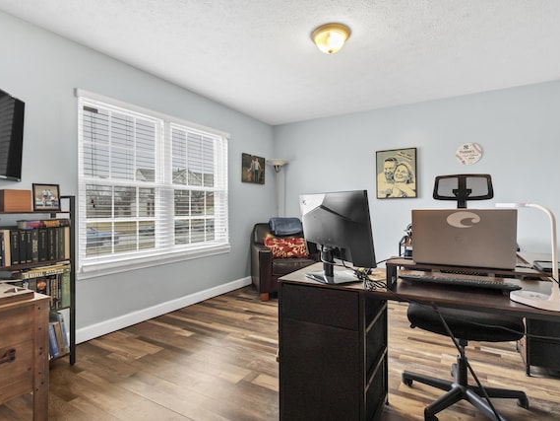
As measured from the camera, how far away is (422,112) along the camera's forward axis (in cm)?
423

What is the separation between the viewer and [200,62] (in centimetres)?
302

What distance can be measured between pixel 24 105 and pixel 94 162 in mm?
700

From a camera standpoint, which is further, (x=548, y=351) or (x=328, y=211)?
(x=548, y=351)

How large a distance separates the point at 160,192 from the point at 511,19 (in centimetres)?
345

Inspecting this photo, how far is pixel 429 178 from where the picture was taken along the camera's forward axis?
13.8ft

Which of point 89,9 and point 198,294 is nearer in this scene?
point 89,9

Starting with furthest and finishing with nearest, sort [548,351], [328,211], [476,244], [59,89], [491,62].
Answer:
[491,62] > [59,89] > [548,351] > [328,211] > [476,244]

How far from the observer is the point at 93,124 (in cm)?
280

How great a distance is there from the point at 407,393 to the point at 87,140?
3.17m

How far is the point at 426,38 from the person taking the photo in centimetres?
264

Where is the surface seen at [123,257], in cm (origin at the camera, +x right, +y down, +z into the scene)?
(-154, 46, 303)

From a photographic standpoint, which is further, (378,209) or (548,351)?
(378,209)

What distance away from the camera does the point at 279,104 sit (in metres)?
4.26

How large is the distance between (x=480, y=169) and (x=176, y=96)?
380 centimetres

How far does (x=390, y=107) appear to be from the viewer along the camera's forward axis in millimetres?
4435

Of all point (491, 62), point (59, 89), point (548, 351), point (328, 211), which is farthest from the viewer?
point (491, 62)

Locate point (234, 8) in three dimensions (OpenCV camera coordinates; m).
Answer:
(-0.32, -1.43, 2.20)

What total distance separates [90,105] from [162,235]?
56.9 inches

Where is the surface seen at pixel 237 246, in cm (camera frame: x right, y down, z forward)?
(-61, 53, 449)

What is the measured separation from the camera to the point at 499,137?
12.6 feet

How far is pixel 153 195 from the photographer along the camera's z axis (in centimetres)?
334

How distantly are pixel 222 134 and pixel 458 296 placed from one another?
353cm
